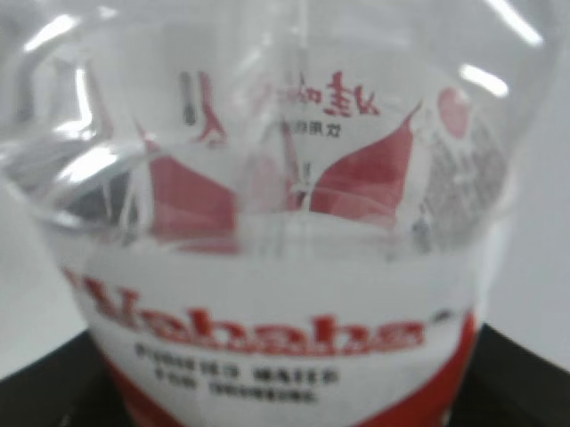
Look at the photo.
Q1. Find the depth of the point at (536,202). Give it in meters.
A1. 0.355 meters or so.

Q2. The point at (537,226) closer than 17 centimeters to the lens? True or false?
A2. false

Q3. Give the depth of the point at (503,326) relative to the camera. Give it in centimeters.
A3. Estimated at 33.8 centimeters.

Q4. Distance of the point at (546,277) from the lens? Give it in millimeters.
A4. I'd say 346 millimeters.

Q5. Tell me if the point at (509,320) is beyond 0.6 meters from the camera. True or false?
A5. false

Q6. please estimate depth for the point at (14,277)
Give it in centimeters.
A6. The depth is 27.9 centimeters.

